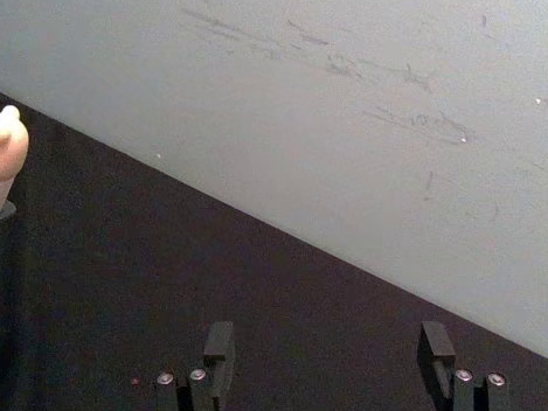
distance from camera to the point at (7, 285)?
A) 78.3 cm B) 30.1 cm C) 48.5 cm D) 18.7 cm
B)
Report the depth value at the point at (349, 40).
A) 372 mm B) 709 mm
A)
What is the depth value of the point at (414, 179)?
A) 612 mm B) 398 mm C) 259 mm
B)
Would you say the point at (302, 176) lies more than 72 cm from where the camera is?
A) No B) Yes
A)
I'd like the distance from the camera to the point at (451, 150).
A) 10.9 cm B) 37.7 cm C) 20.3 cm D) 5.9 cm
B)
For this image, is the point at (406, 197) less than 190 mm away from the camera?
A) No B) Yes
A)
